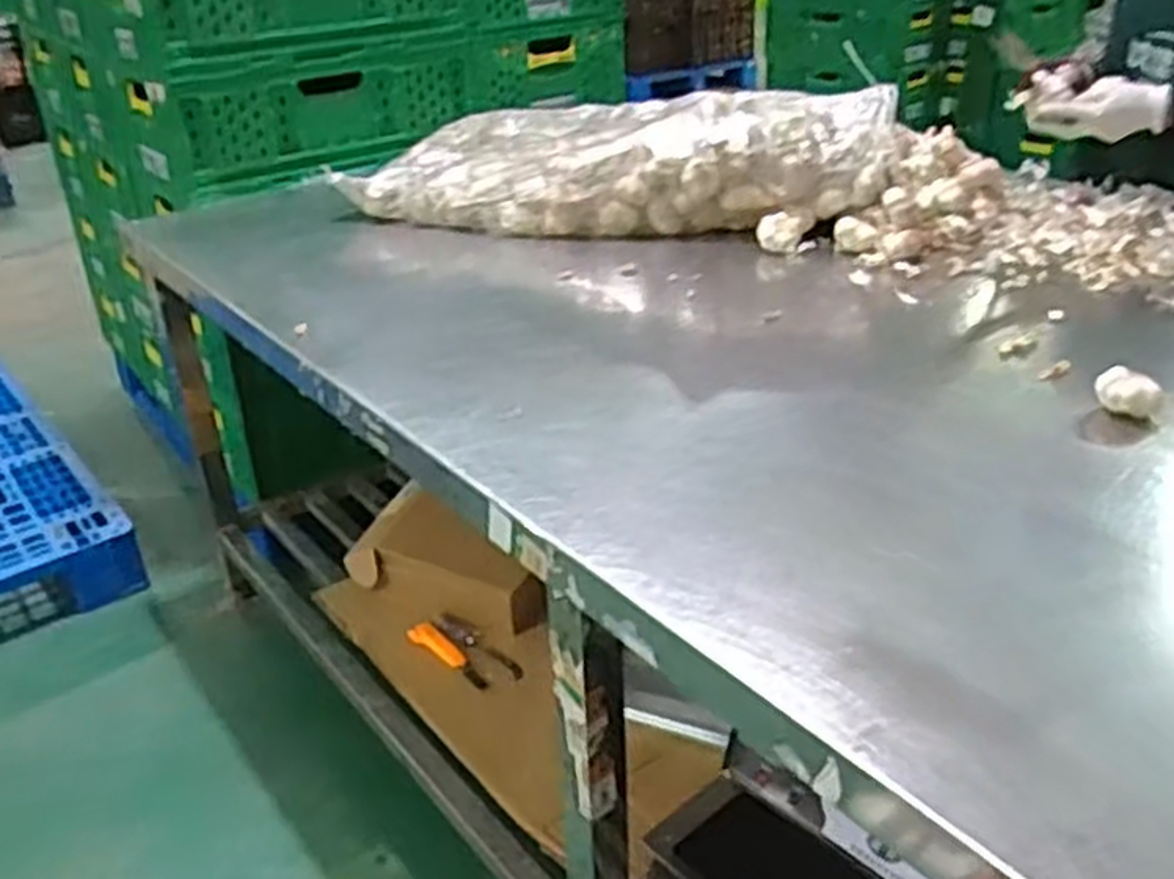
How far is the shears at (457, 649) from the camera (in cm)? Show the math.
Opposite edges: (426, 621), (516, 681)
Physical size parallel to the image plane ≈ 17.2 cm
Size in the image = √((516 − 426)² + (681 − 621)²) = 108 px
Focal length ≈ 1040 px
Distance from the camera = focal length × physical size ÷ size in the image = 1040 × 17.2 ÷ 108 = 165.6 cm
